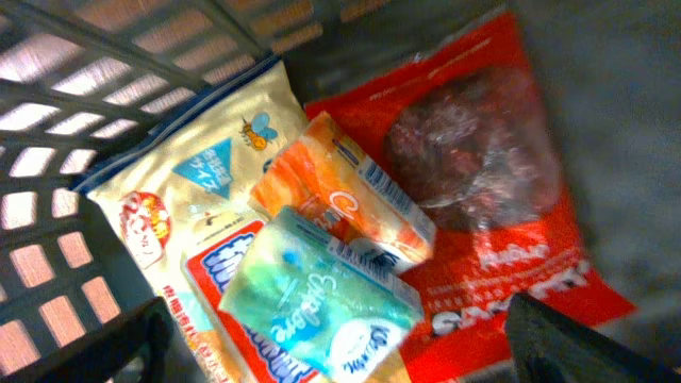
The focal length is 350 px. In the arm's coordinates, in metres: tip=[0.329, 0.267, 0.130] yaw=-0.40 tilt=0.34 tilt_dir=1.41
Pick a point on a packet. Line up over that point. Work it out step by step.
Packet: at (322, 301)
Spot straight below the gripper: (349, 260)
Offset right in the image ≈ -0.010 m
Offset up in the image ≈ -0.017 m
Image right, in the arm's axes = (cos(yaw), sin(yaw)) = (cos(-0.40), sin(-0.40)) = (0.921, -0.389)
Image up, in the arm's axes = (-sin(yaw), cos(yaw)) = (0.389, 0.921)
Move = offset right * image right + offset up * image up = -0.010 * (0.921, -0.389) + (-0.017) * (0.389, 0.921) = (-0.016, -0.012) m
New position = tip + move = (0.329, 0.267) + (-0.016, -0.012) = (0.313, 0.255) m
Distance to move = sqrt((-0.016)^2 + (-0.012)^2) = 0.02000 m
Lined up to begin with (within 0.02 m)? 0.02000 >= 0.02, so no
